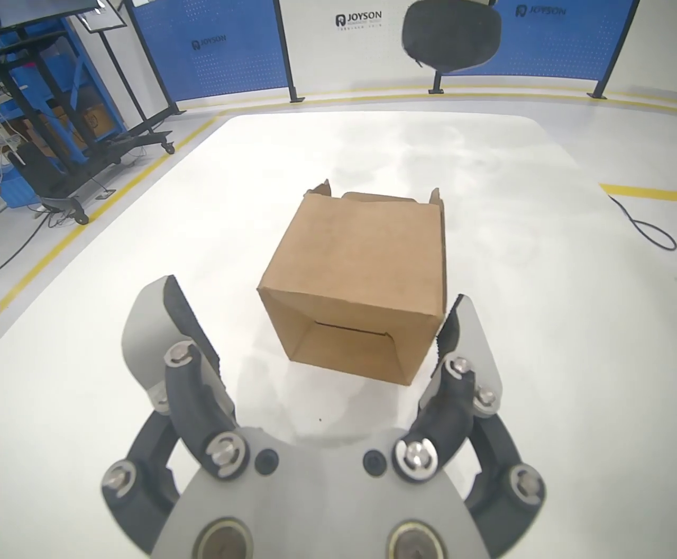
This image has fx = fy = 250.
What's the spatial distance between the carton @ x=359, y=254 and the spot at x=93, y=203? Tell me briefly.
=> My estimate is 2372 millimetres.
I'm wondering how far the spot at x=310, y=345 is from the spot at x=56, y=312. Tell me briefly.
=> ~251 millimetres
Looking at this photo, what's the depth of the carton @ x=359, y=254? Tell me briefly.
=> 117 millimetres.
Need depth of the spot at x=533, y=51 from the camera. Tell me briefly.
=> Looks like 2004 millimetres.
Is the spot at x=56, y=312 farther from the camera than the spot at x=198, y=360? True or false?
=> True.
